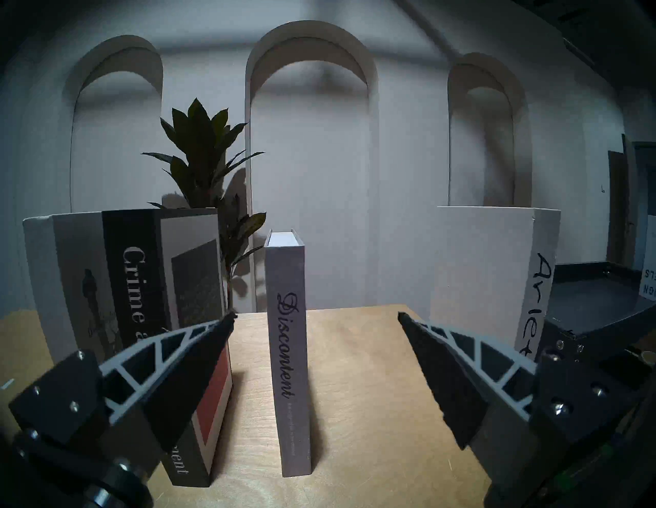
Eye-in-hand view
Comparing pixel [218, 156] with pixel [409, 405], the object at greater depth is pixel [218, 156].
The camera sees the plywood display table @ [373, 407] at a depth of 12.7 inches.
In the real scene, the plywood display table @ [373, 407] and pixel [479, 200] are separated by 79.3 inches, point to point.
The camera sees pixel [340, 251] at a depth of 68.7 inches.
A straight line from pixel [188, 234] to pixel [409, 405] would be 13.7 inches long.
